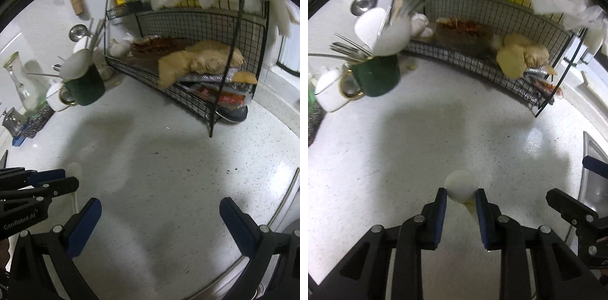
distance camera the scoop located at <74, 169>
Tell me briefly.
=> I'd estimate 15.3 cm.
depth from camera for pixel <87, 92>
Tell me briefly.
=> About 29.5 cm from the camera.
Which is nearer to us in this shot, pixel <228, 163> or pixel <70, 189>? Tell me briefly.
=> Pixel <70, 189> is in front.
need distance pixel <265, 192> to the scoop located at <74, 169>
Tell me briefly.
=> approx 24.6 cm
